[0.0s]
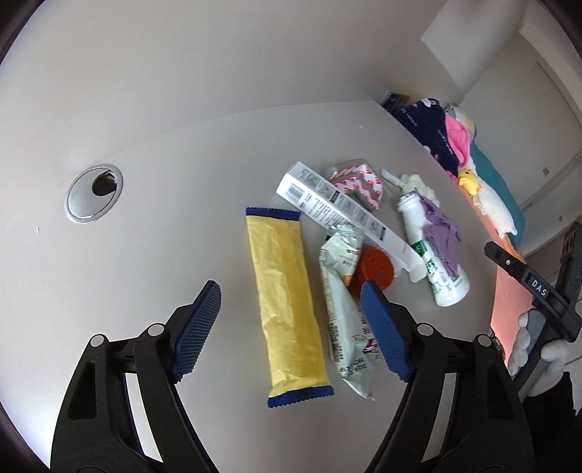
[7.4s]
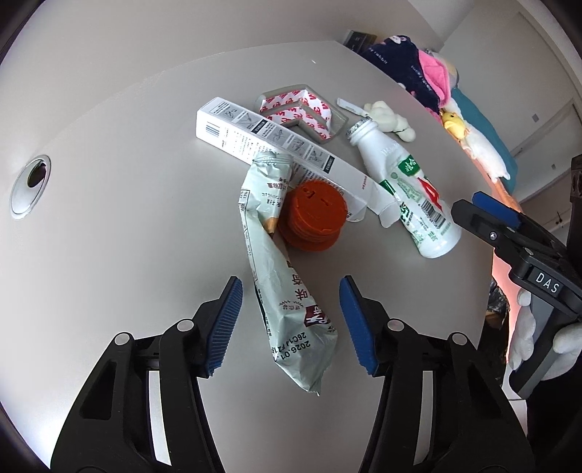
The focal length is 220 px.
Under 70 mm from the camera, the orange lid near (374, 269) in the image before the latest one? no
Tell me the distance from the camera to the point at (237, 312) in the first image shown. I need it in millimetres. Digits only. 148
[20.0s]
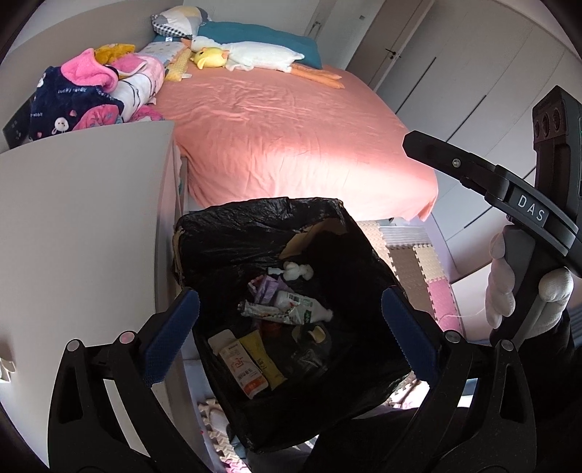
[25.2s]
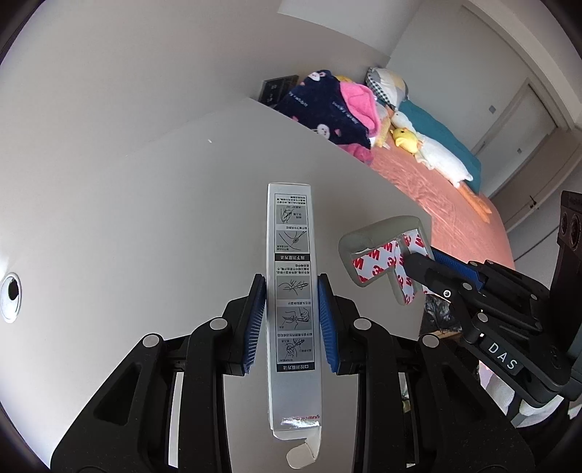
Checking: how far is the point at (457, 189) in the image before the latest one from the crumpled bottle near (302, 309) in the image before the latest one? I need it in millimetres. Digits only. 1938
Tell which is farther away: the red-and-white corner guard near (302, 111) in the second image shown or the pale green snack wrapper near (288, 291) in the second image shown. red-and-white corner guard
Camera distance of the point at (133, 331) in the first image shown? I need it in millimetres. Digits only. 113
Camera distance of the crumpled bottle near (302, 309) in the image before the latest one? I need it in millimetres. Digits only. 483
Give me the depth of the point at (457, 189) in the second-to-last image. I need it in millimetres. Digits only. 1605
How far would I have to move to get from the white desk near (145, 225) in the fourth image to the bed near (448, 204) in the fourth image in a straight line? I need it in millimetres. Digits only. 1477
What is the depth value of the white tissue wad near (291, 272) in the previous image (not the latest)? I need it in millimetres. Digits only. 532
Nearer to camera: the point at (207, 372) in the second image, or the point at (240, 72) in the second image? point at (207, 372) in the second image
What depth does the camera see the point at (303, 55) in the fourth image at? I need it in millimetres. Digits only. 498
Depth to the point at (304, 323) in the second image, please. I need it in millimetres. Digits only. 105
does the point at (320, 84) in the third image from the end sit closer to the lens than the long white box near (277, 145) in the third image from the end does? no
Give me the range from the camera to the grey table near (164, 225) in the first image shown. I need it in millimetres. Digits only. 156
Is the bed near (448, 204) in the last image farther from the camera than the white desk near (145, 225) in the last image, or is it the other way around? bed
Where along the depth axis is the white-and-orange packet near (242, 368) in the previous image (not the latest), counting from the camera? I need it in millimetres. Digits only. 387
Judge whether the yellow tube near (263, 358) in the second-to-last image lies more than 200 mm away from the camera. yes
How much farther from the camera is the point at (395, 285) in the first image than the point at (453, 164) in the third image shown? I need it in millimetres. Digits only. 106
